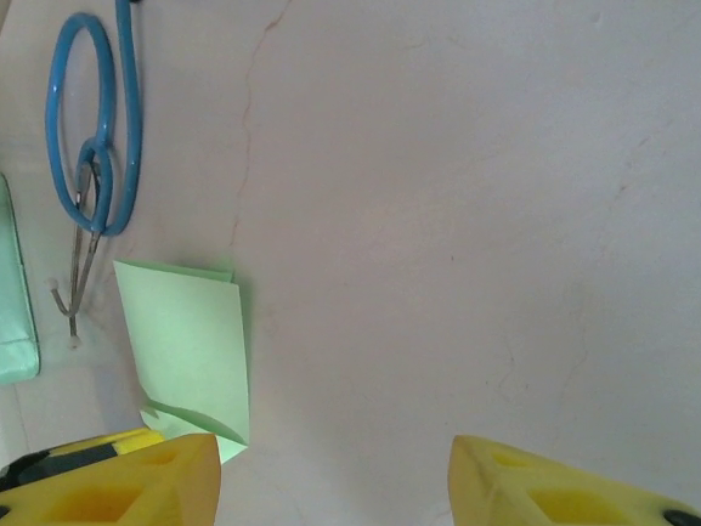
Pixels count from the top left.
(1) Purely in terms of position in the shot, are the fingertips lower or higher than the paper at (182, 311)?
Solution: lower
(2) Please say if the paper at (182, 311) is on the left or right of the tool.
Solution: left
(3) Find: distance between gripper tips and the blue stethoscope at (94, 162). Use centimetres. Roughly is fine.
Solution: 35
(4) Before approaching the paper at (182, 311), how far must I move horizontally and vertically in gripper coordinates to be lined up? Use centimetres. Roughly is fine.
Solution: left: 9, then down: 7
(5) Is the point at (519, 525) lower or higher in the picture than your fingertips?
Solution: lower
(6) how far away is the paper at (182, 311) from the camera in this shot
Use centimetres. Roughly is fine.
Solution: 28
